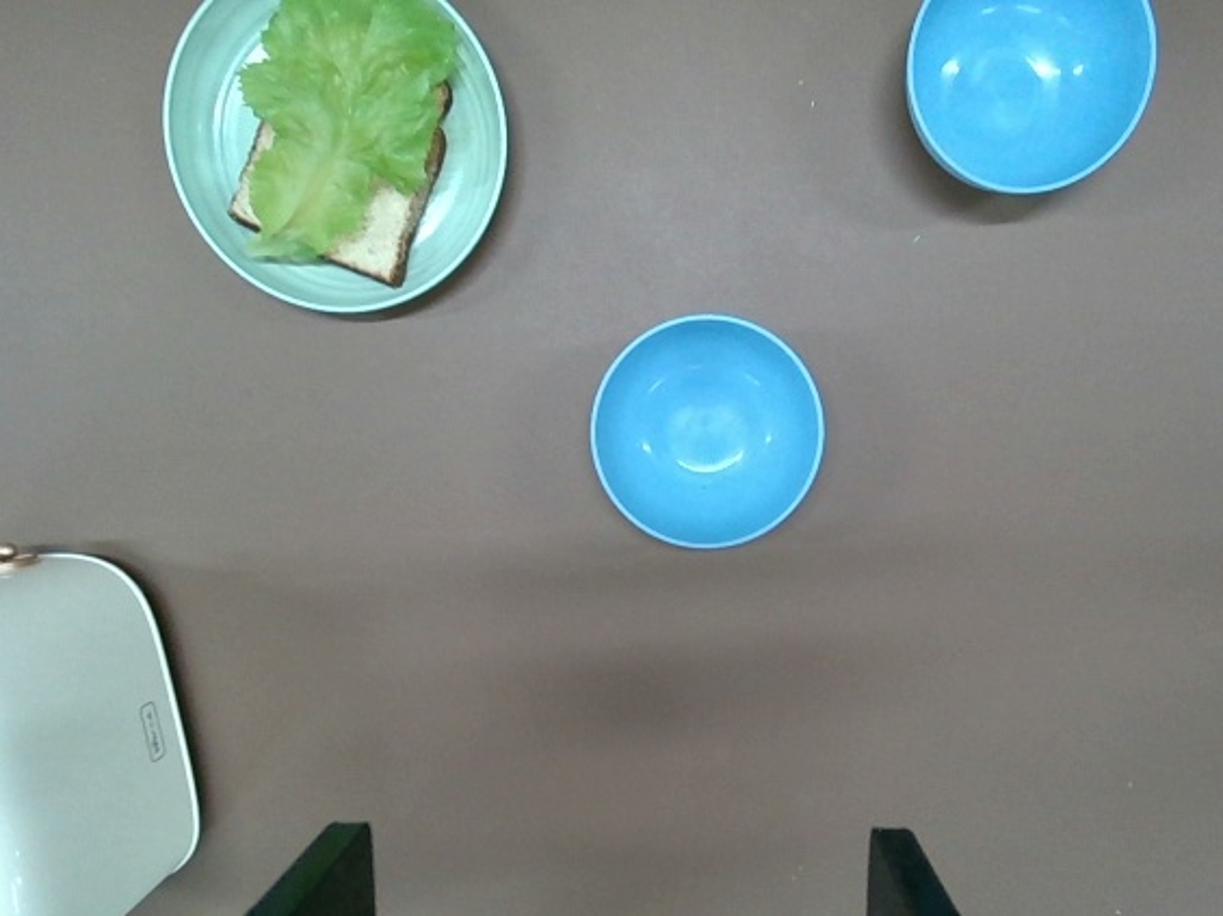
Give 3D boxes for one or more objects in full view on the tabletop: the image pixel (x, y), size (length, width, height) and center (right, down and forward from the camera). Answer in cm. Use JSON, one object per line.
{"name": "blue bowl", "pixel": [708, 432], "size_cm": [13.6, 13.4, 4.0], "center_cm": [5.8, -1.5, 51.7]}

